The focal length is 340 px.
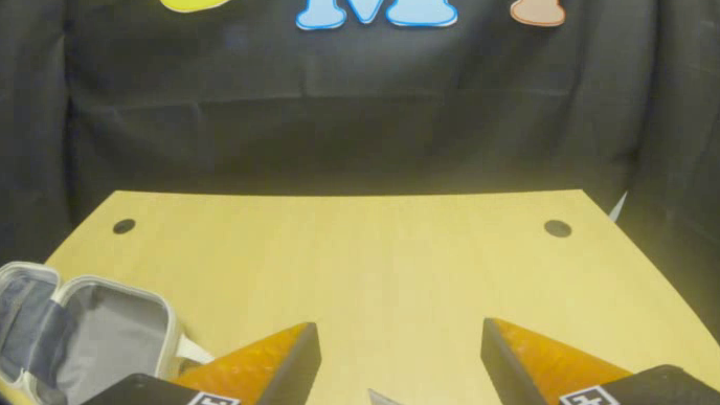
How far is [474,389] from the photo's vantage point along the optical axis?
0.29 metres

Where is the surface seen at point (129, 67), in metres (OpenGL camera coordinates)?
(-0.638, 0.381, -0.670)

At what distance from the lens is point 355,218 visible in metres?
0.56

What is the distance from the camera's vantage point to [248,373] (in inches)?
3.98

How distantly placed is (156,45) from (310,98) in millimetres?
457

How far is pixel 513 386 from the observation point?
0.09 meters

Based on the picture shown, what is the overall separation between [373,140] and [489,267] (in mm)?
406

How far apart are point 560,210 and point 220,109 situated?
0.78 meters

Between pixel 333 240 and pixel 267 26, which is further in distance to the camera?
pixel 267 26

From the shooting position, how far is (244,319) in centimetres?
38.3

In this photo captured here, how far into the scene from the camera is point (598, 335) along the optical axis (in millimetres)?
317

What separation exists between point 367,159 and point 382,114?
0.12 m

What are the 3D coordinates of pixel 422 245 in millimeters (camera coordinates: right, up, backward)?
(94, -76, -503)

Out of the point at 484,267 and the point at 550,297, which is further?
the point at 484,267

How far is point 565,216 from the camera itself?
1.798 feet

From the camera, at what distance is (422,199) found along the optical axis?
0.61 meters

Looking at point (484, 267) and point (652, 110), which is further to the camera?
point (652, 110)

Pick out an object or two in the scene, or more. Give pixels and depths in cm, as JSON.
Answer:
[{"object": "wooden table", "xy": [378, 260], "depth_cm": 47.7}]
